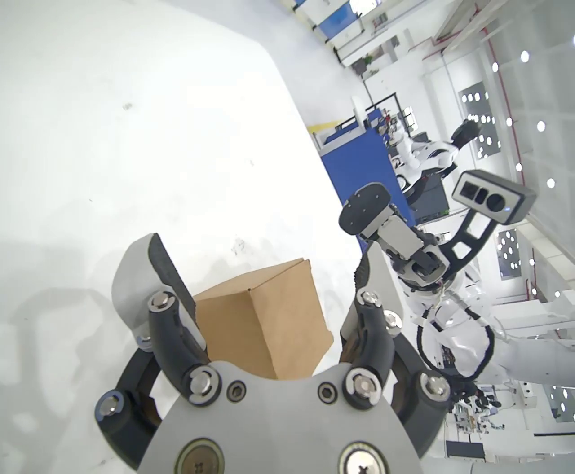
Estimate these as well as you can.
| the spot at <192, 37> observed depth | 27.9cm. |
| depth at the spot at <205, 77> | 27.9cm. |
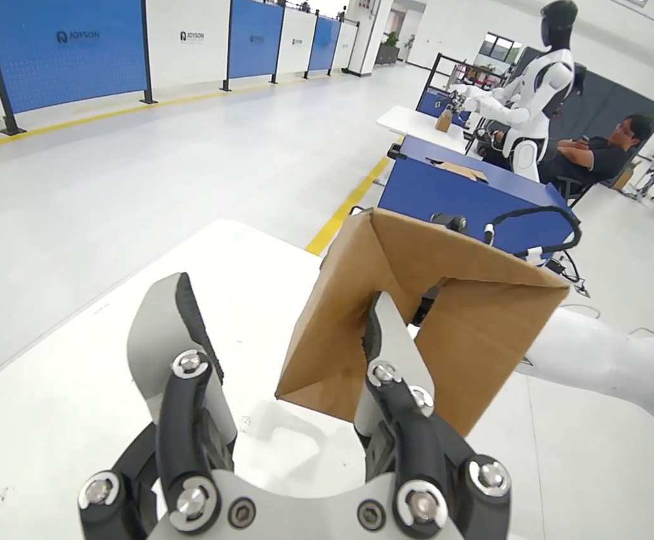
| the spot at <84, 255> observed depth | 140.6cm. |
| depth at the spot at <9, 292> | 114.0cm. |
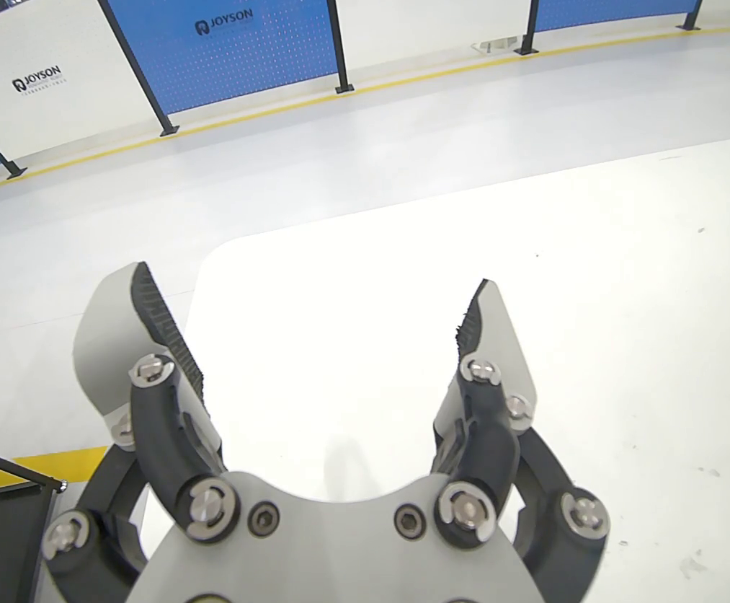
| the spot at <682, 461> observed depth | 24.2cm. |
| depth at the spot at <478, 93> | 220.5cm. |
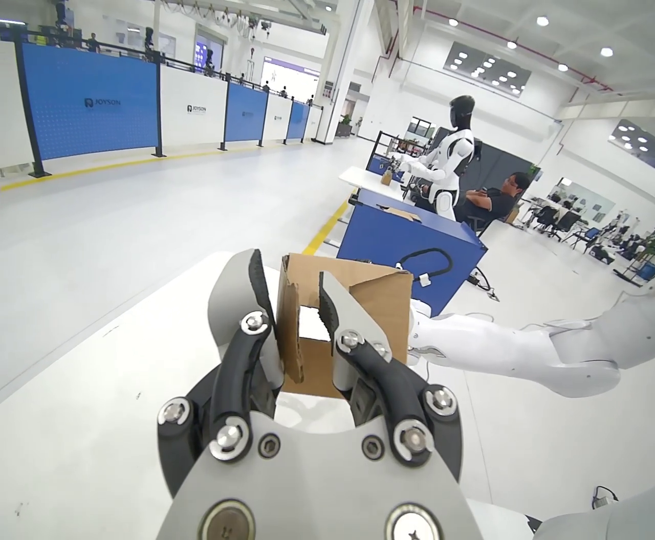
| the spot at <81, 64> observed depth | 192.2cm. |
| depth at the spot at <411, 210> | 125.6cm. |
